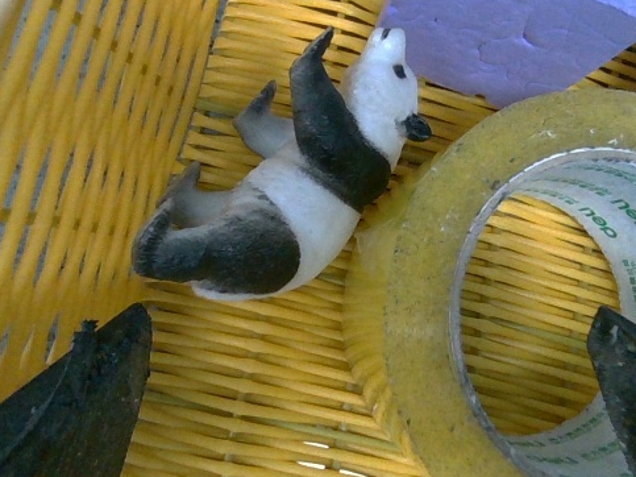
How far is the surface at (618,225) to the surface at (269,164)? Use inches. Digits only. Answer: 4.1
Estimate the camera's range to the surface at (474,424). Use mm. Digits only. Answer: 109
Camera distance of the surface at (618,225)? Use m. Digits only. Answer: 0.155
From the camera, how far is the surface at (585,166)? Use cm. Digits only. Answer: 12.8
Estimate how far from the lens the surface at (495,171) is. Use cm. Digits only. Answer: 11.5
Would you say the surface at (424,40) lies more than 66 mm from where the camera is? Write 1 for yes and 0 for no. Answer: 1
